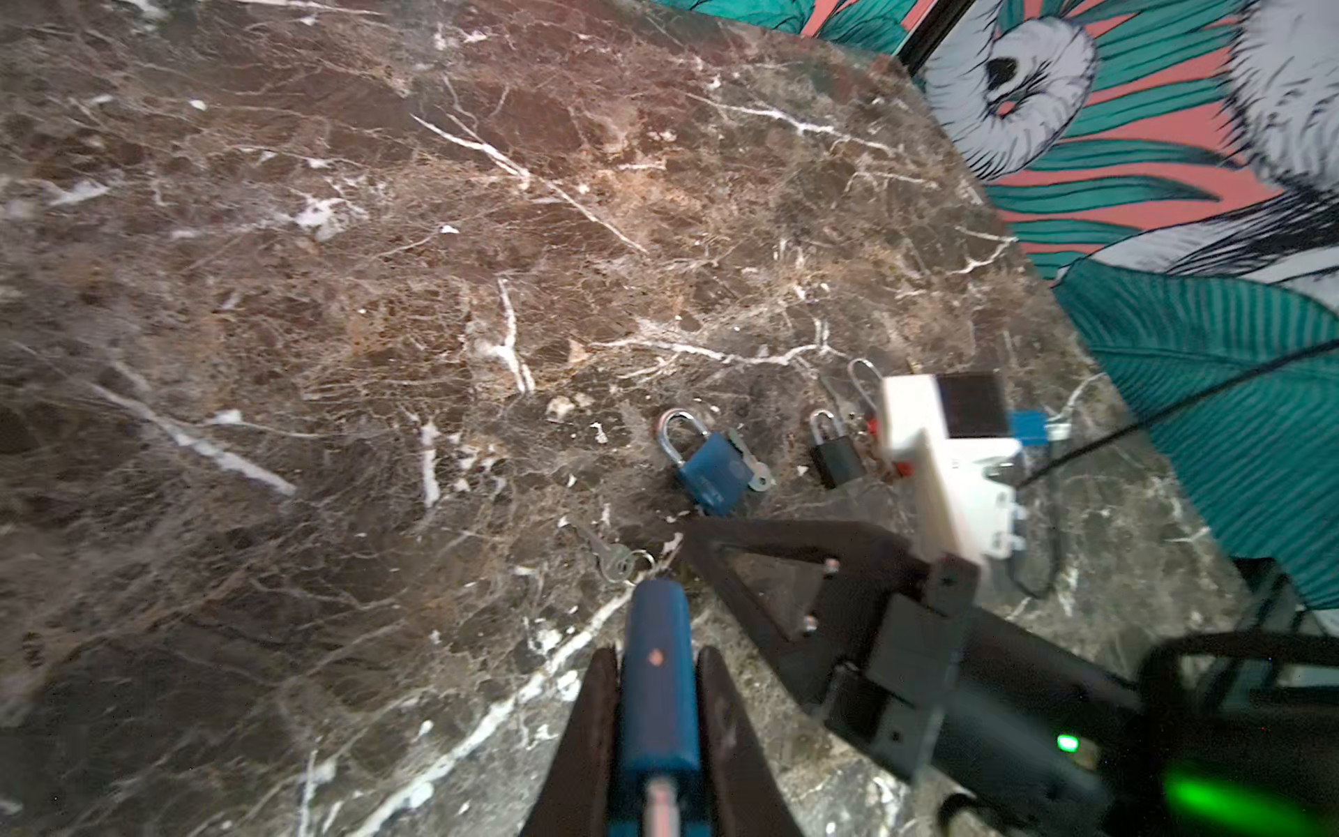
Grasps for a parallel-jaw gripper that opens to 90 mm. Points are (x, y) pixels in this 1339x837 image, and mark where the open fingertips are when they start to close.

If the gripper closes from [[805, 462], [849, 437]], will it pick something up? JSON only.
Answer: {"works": true}

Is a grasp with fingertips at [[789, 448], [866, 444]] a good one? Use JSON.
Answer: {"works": true}

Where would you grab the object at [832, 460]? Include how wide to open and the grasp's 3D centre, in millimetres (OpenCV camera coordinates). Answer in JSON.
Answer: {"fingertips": [[803, 486], [866, 448]], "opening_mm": 69, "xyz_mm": [123, 40, 319]}

